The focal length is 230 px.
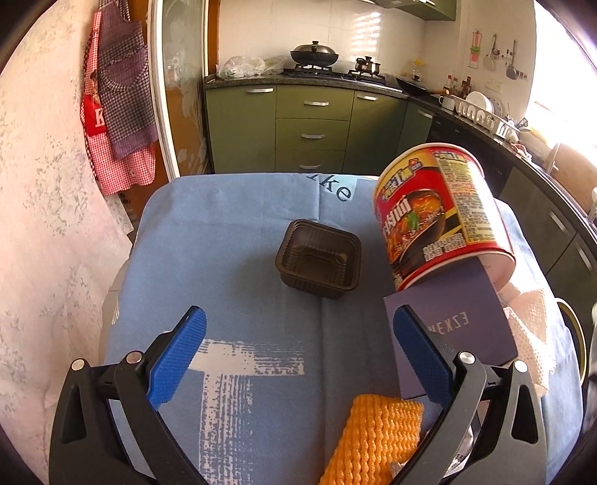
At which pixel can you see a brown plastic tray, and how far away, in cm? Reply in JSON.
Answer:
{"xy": [318, 259], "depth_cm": 22.9}

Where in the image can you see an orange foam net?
[369, 440]

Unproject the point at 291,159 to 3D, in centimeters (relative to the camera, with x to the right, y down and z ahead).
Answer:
(-2.8, -56.0, 140.8)

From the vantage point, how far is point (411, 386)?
11.0cm

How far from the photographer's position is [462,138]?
830 millimetres

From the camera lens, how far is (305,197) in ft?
0.919

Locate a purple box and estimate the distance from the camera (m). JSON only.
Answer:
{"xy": [455, 332], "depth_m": 0.107}

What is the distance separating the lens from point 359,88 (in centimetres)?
111.9

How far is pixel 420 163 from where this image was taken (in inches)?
6.37

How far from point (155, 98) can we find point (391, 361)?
843 millimetres

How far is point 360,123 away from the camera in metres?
1.281

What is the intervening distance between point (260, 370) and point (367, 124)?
1.517 metres

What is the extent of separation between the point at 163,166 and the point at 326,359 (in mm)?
878

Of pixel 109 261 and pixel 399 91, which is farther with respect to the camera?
pixel 399 91

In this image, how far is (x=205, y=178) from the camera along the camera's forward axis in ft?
0.951

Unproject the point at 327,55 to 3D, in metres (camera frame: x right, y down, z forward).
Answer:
(0.199, -1.212, 1.079)

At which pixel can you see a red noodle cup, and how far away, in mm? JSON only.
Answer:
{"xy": [443, 213], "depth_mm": 134}

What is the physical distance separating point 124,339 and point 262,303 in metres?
0.136

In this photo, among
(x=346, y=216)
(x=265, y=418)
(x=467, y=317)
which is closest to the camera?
(x=467, y=317)

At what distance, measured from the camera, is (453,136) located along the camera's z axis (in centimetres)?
88.6

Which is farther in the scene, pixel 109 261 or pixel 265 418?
pixel 109 261
